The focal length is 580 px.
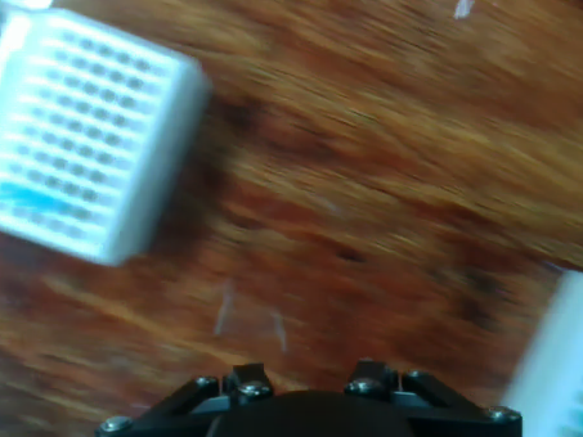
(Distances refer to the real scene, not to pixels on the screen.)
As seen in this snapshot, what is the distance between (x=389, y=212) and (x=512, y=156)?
0.279ft

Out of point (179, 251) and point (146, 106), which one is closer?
point (146, 106)

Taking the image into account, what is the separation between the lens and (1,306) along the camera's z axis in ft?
1.24

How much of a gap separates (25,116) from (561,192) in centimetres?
31.5

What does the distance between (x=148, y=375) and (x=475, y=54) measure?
28.8 cm

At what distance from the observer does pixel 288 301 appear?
37.0 centimetres

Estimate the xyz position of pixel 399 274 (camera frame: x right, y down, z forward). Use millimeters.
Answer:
(69, 36, 366)

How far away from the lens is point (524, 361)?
0.37m

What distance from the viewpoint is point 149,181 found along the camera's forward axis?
32.1 cm

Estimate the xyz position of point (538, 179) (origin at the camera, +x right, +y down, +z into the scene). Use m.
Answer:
(0.155, -0.025, 0.359)

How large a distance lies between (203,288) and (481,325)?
178 mm

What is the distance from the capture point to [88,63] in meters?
0.31

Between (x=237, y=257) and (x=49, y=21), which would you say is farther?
(x=237, y=257)

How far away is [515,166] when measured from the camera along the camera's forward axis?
14.16 inches

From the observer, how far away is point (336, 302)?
369mm

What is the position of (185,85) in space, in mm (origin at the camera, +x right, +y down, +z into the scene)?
(-56, -71, 314)

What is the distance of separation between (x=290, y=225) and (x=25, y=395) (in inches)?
7.83

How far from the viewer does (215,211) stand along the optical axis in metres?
0.37

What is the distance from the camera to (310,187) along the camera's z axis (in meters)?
0.37

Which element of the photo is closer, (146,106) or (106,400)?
(146,106)

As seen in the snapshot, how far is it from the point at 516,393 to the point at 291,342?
14.7cm
